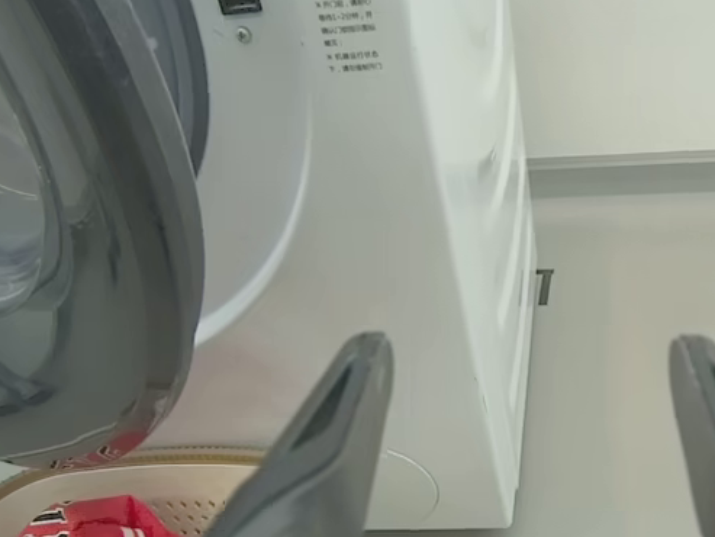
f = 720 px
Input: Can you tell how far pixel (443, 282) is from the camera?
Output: 44 cm
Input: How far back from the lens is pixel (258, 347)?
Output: 50 cm
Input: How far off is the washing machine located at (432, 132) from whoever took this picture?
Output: 39 cm
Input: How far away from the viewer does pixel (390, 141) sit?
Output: 39 cm
